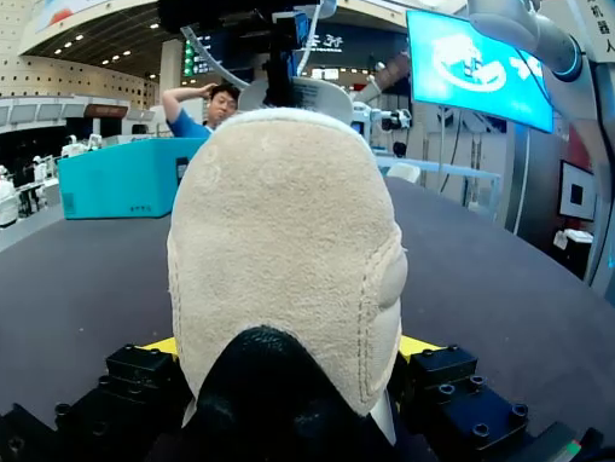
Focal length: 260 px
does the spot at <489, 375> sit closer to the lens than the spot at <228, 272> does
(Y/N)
N

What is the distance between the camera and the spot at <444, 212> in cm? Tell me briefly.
Roughly 47.2 cm from the viewpoint.

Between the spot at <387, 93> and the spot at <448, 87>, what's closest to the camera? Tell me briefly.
It looks like the spot at <448, 87> is nearer.

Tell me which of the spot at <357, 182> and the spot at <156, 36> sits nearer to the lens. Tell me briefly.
That would be the spot at <357, 182>.

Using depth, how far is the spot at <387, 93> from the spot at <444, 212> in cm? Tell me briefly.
Just about 593.1 cm.

